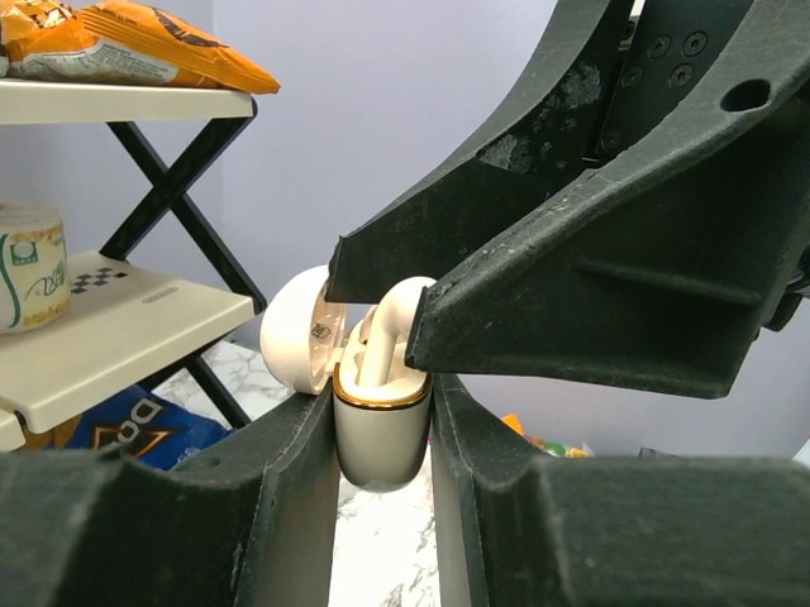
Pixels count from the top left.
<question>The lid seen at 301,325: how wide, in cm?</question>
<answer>I'd estimate 2.1 centimetres.</answer>
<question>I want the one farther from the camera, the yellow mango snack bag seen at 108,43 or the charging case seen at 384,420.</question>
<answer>My answer is the yellow mango snack bag.</answer>
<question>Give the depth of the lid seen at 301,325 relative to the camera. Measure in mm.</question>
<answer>About 115 millimetres.</answer>
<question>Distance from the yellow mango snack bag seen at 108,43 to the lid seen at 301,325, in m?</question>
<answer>~0.326 metres</answer>
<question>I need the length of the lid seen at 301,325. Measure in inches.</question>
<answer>1.2 inches or so.</answer>
